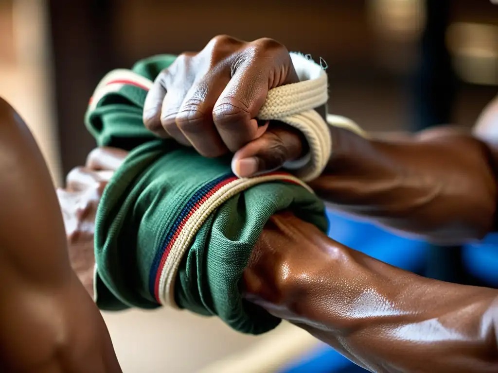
the green cloth wrap camera range: 543mm
pixel [2, 194] distance from lens: 460mm
front-most of pixel [462, 159], pixel [232, 174]: pixel [232, 174]
pixel [225, 112] depth from viewpoint: 510mm
